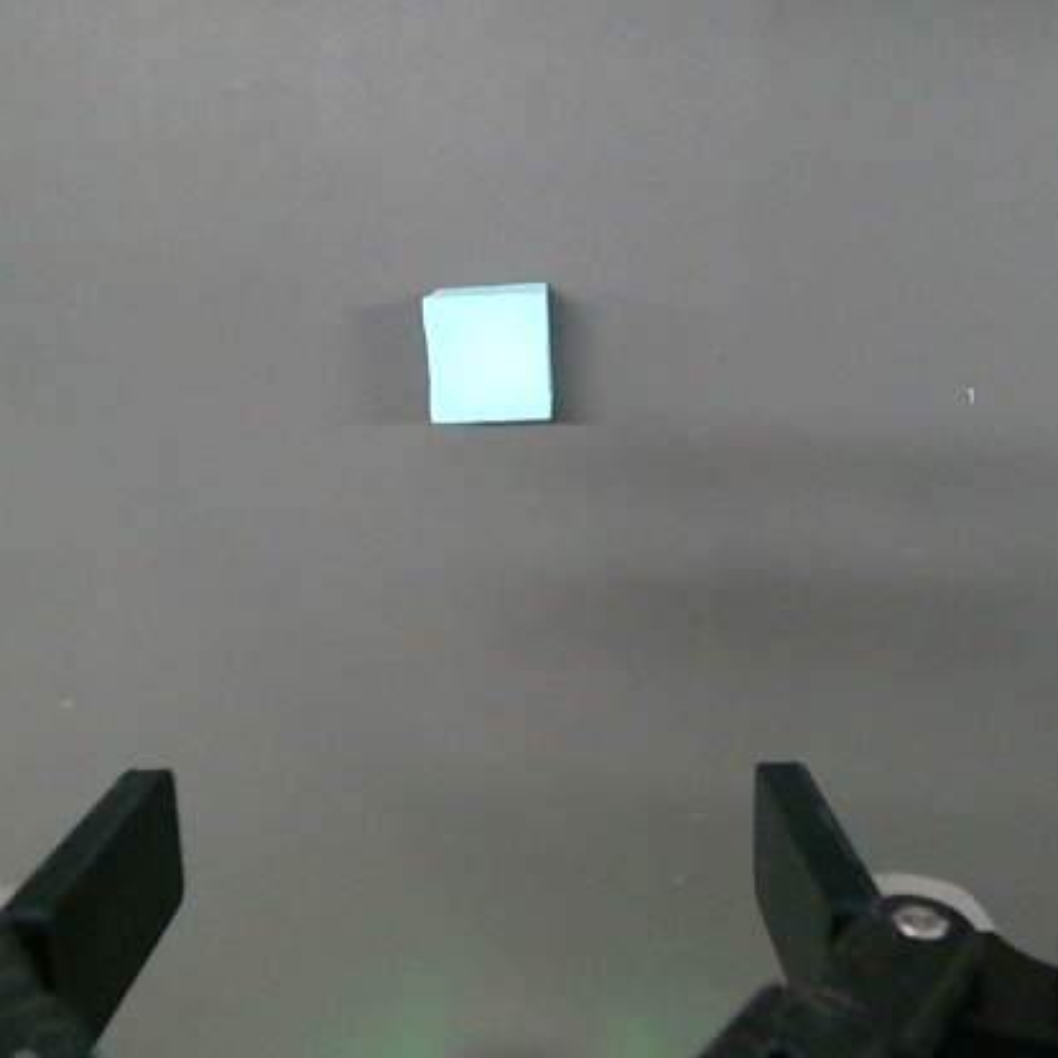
Question: Would a 3.8 inches slot accommodate the blue block at 488,330 widthwise? Reply YES or NO.
Answer: YES

Question: Please report the distance between the lens and the blue block at 488,330. Give it in inches.
Answer: 19.8 inches

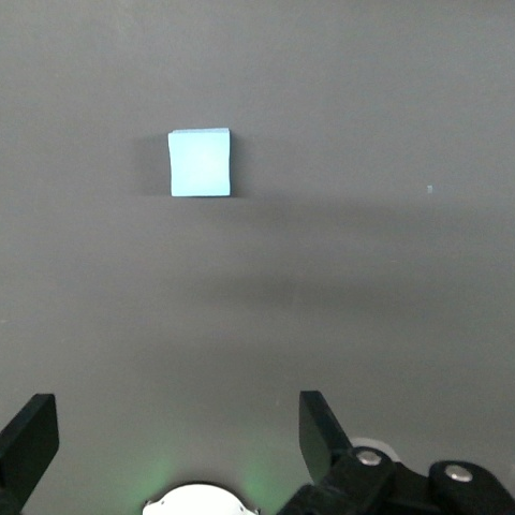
Question: Please report the distance between the lens and the blue block at 199,150. Give it in inches.
Answer: 16.8 inches

